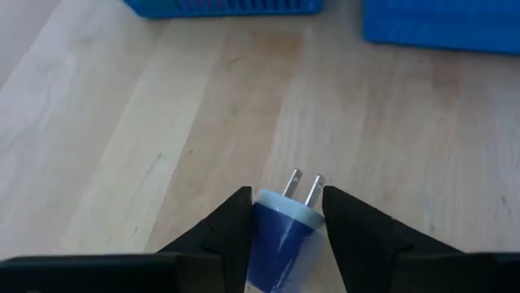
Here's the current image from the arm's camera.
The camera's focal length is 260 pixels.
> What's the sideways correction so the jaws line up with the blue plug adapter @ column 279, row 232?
Roughly 0.004 metres to the left.
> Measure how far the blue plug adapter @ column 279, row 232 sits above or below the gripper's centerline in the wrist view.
A correction of 0.006 metres down.
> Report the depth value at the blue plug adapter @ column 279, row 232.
Looks like 0.095 metres.
